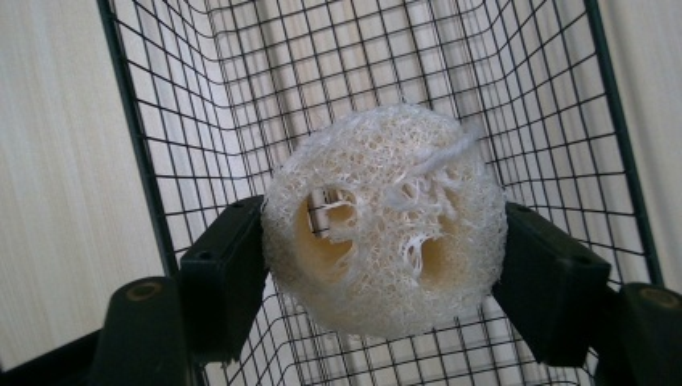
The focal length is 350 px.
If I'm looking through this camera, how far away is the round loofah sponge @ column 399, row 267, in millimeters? 74 mm
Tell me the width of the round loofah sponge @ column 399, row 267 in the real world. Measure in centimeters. 5.3 cm
